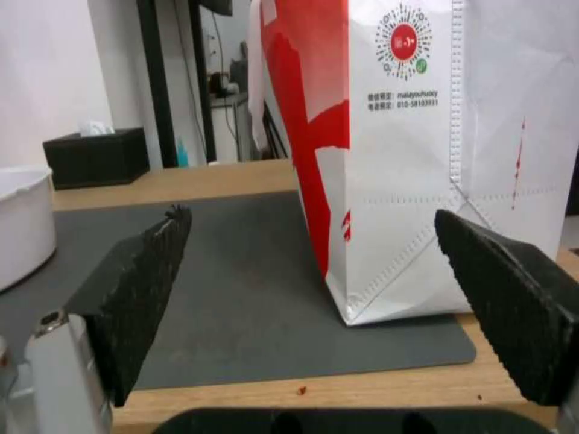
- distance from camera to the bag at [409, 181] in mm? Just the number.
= 258
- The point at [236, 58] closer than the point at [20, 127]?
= No.
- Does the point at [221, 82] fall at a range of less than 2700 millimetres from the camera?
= Yes.
